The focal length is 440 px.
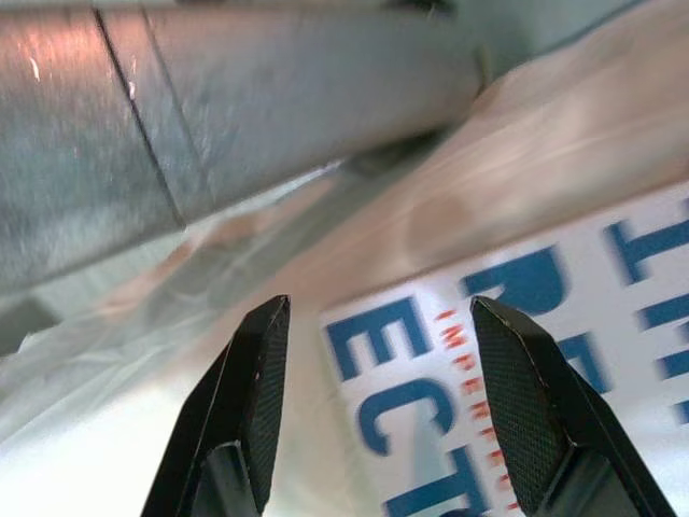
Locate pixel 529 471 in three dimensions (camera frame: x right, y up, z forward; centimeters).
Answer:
(3.3, -3.9, 7.8)

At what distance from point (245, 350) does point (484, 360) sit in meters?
0.056

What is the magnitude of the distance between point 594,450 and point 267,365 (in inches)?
2.20

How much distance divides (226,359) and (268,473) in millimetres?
23

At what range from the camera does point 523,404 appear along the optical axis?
0.080 metres

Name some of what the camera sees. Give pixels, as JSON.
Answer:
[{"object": "white printed sheet", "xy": [439, 372]}]

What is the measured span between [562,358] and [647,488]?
2.4 cm

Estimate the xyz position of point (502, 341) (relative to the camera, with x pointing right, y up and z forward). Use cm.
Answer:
(3.3, -1.9, 9.3)

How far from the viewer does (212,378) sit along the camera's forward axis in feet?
0.256

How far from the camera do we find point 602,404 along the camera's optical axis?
0.241 ft

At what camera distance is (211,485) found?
0.210ft

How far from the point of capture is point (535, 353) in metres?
0.081

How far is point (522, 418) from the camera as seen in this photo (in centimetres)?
8.0

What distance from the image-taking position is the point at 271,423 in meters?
0.083

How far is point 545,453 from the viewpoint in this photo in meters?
0.073
